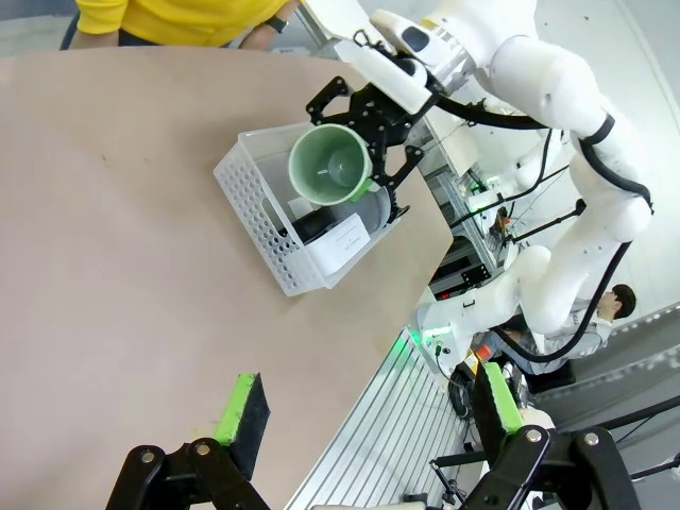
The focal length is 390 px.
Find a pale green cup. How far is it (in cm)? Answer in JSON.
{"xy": [329, 164], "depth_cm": 48.3}
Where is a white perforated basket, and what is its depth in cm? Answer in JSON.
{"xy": [251, 174], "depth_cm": 43.7}
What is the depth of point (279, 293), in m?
0.49
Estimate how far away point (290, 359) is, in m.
0.46
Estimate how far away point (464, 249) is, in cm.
211.8
